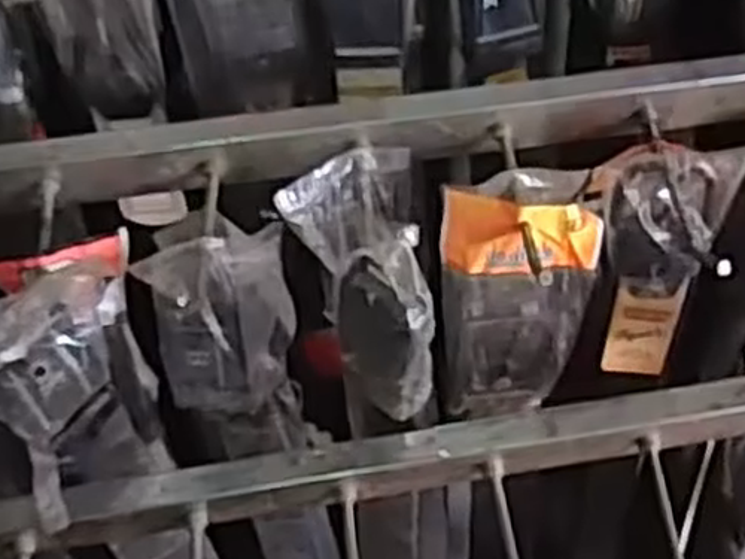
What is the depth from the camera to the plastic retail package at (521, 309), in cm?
50.3
